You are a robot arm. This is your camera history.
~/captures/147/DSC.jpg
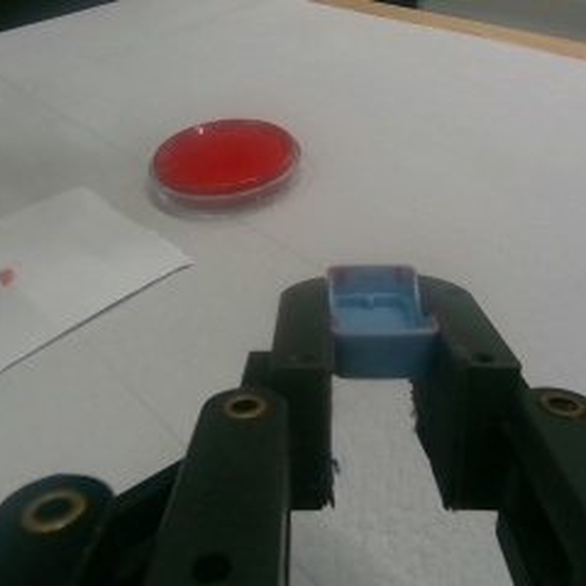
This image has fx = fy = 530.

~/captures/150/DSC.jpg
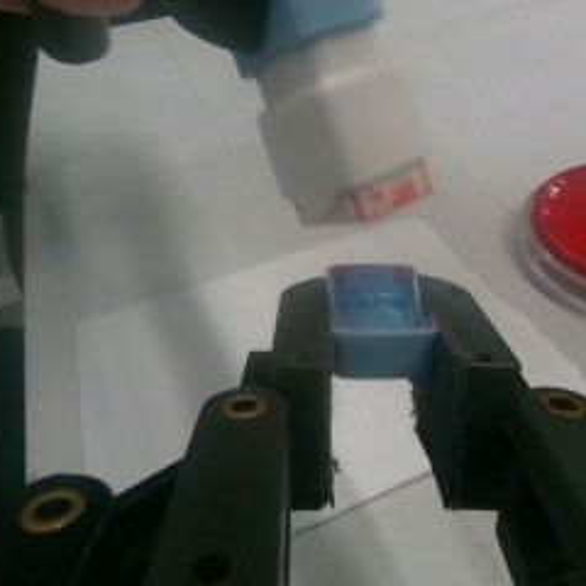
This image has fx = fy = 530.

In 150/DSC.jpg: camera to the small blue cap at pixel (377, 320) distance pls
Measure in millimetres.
It's about 91 mm away.

